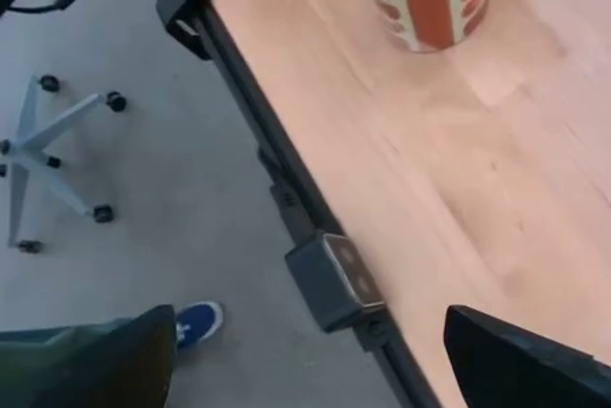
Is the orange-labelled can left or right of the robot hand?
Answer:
right
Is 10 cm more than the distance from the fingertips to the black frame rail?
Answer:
No
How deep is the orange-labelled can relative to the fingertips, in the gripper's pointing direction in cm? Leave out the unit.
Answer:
16.0
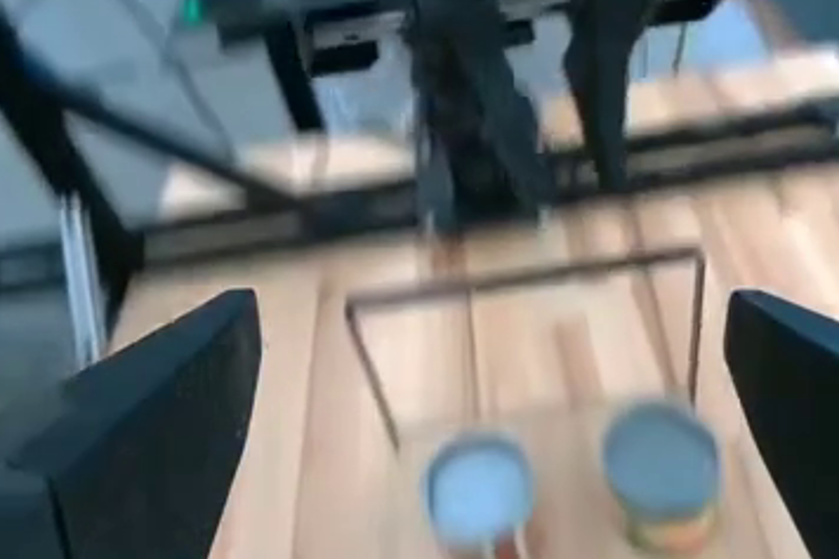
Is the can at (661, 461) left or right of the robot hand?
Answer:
right
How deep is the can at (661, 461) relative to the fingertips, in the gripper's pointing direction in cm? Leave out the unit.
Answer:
24.8
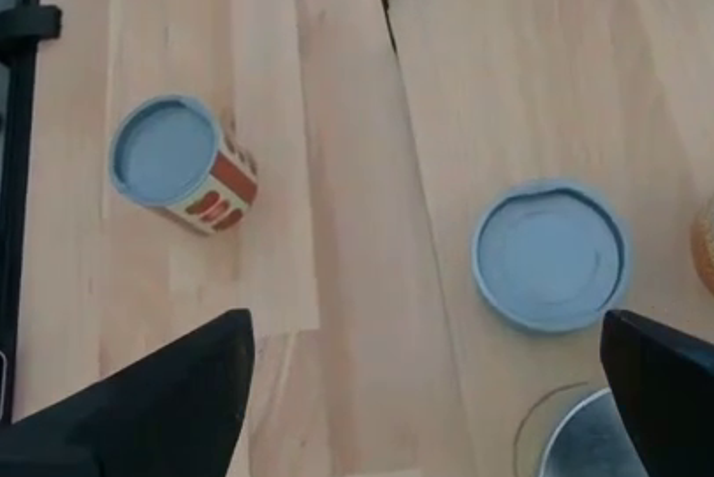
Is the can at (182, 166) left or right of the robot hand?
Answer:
left
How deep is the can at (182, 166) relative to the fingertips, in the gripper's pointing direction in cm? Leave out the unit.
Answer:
20.0
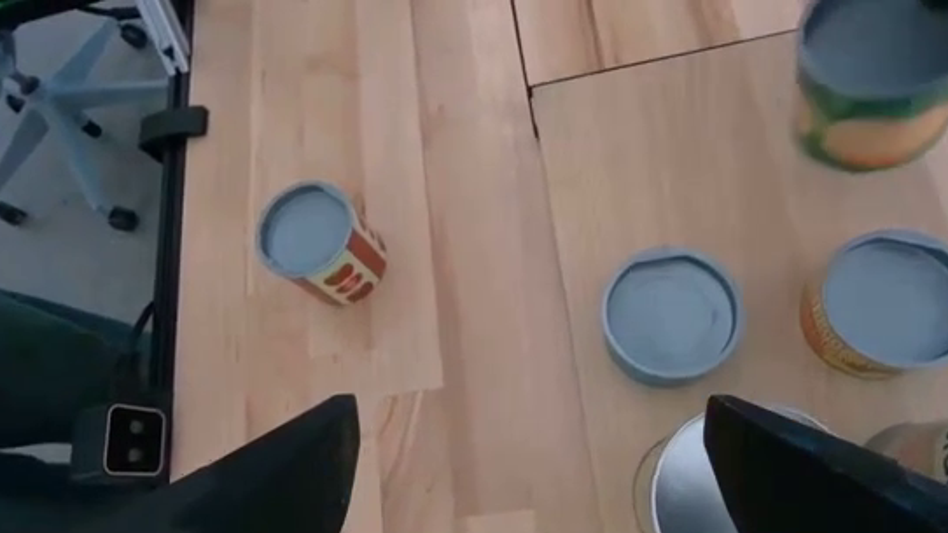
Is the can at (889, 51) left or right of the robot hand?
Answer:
right
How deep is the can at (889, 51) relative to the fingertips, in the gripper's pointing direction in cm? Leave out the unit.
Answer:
17.7
